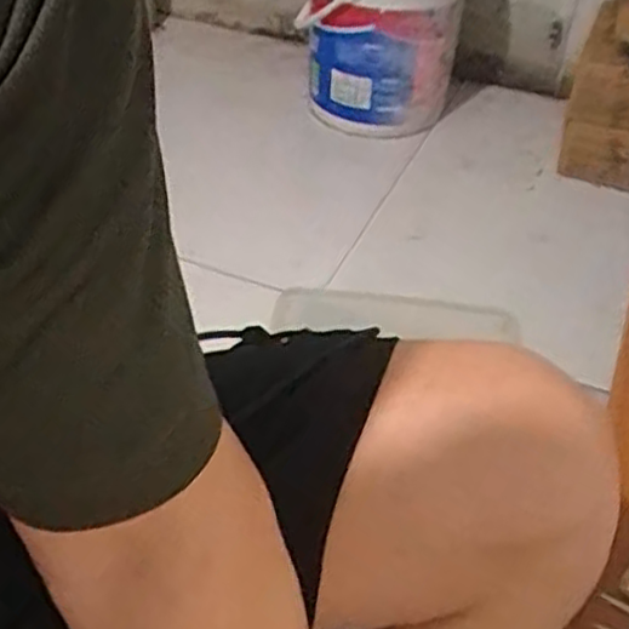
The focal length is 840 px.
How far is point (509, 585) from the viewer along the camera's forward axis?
15.27 inches

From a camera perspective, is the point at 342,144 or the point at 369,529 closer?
the point at 369,529

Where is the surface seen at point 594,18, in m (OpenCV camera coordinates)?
(0.471, -0.497, 1.399)

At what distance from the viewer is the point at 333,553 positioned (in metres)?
0.379

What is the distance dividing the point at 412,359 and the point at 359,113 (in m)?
1.106

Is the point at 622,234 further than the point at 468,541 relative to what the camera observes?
Yes

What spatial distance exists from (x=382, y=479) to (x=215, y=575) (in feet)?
0.317

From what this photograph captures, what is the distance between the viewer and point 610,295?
1183 millimetres

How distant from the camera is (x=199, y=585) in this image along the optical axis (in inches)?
11.81

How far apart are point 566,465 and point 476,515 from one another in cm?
4.4

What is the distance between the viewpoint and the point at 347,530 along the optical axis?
1.238ft

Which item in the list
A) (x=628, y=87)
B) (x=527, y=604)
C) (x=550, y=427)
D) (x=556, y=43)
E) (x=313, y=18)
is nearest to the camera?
(x=550, y=427)

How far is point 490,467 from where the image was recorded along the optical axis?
35.7cm

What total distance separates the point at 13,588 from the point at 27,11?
27.1 centimetres

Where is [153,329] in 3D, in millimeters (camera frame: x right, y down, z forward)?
(-53, 5, 274)

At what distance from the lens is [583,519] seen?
0.371m

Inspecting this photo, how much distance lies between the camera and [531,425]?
35.5cm

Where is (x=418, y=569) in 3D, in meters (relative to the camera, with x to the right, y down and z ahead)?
(0.047, 0.114, 0.381)

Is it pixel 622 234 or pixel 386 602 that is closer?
pixel 386 602

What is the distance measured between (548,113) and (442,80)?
0.964ft

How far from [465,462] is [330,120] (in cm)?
121.9

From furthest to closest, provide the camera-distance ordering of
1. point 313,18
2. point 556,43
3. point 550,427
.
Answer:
point 556,43
point 313,18
point 550,427

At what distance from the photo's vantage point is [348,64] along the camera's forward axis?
136.8 centimetres
